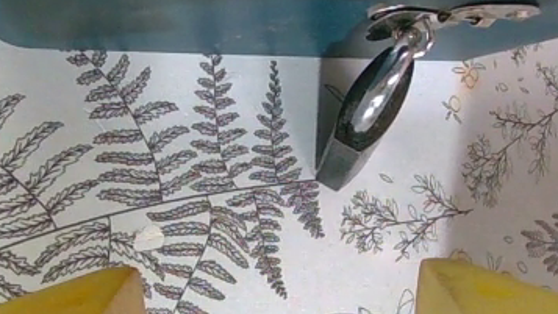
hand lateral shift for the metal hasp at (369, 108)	Right: 0.8 inches
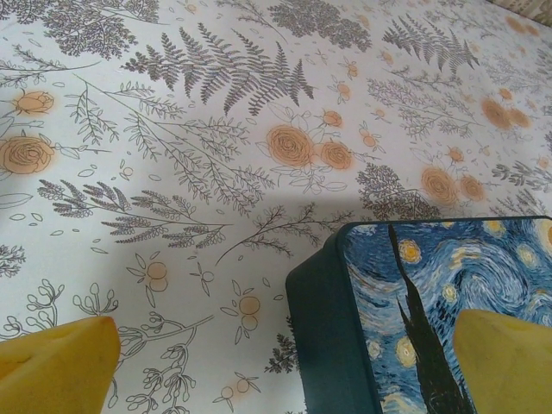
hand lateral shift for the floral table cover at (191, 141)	Left: 2.6 inches
